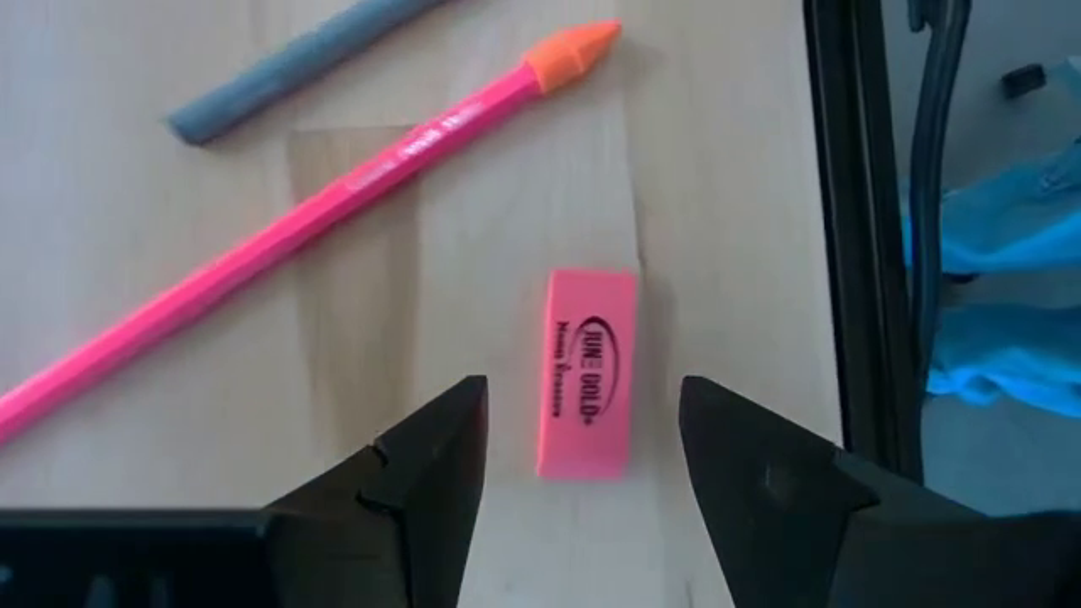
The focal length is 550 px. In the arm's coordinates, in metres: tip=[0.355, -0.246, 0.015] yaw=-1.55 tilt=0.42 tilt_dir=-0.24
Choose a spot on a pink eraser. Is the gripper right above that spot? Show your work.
Pink eraser: at (588, 372)
Where the gripper would land: (576, 393)
Gap right in the picture ≈ 0.002 m
Gap up in the picture ≈ 0.005 m
Picture right, in the arm's axes = (cos(yaw), sin(yaw)) = (cos(-1.55), sin(-1.55)) = (0.021, -1.000)
Picture up, in the arm's axes = (-sin(yaw), cos(yaw)) = (1.000, 0.021)
Move = gap right * picture right + gap up * picture up = 0.002 * (0.021, -1.000) + 0.005 * (1.000, 0.021) = (0.005, -0.002) m
Goal = tip + move = (0.355, -0.246) + (0.005, -0.002) = (0.360, -0.248) m
Length of the move = sqrt(0.005^2 + (-0.002)^2) = 0.005 m
Lined up (within 0.02 m)? 0.005 < 0.02, so yes
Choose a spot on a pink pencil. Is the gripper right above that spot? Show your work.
Pink pencil: at (289, 220)
Where the gripper would land: (576, 393)
Gap right in the picture ≈ -0.067 m
Gap up in the picture ≈ 0.040 m
Picture right, in the arm's axes = (cos(yaw), sin(yaw)) = (cos(-1.55), sin(-1.55)) = (0.021, -1.000)
Picture up, in the arm's axes = (-sin(yaw), cos(yaw)) = (1.000, 0.021)
Move = gap right * picture right + gap up * picture up = -0.067 * (0.021, -1.000) + 0.040 * (1.000, 0.021) = (0.039, 0.068) m
Goal = tip + move = (0.355, -0.246) + (0.039, 0.068) = (0.394, -0.178) m
Length of the move = sqrt(0.039^2 + 0.068^2) = 0.078 m
Lined up (within 0.02 m)? 0.078 >= 0.02, so no
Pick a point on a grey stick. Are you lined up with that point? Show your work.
Grey stick: at (289, 68)
Where the gripper would land: (576, 393)
Gap right in the picture ≈ -0.067 m
Gap up in the picture ≈ 0.075 m
Picture right, in the arm's axes = (cos(yaw), sin(yaw)) = (cos(-1.55), sin(-1.55)) = (0.021, -1.000)
Picture up, in the arm's axes = (-sin(yaw), cos(yaw)) = (1.000, 0.021)
Move = gap right * picture right + gap up * picture up = -0.067 * (0.021, -1.000) + 0.075 * (1.000, 0.021) = (0.074, 0.069) m
Goal = tip + move = (0.355, -0.246) + (0.074, 0.069) = (0.429, -0.177) m
Length of the move = sqrt(0.074^2 + 0.069^2) = 0.101 m
Lined up (within 0.02 m)? 0.101 >= 0.02, so no
